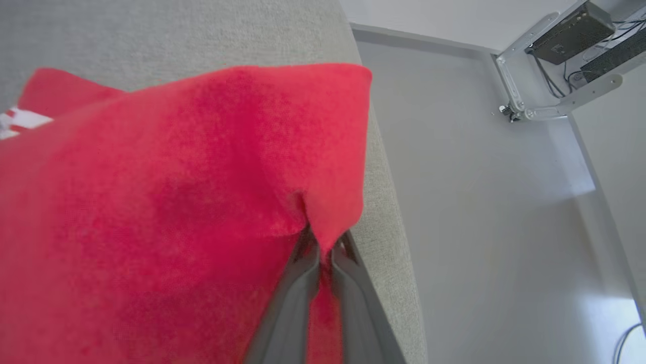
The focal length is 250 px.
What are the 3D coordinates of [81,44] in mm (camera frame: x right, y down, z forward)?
(-170, -97, 168)

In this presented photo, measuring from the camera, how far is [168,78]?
0.593 ft

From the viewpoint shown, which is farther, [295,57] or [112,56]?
[295,57]

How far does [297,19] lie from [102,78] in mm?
179

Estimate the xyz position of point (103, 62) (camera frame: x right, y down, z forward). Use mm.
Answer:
(-152, -83, 169)

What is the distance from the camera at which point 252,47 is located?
0.217m

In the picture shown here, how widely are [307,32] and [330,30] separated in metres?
0.031

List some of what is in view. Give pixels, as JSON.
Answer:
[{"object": "folded red garment", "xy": [151, 202]}]

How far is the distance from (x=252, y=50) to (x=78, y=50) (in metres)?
0.122

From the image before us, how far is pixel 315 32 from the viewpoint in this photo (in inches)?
10.03

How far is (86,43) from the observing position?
169 mm

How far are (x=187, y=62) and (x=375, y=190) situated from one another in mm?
182

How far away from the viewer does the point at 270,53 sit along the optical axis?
0.222 m

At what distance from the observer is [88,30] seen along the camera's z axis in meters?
0.173

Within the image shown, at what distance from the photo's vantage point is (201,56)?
0.196m

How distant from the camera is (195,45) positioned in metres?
0.198
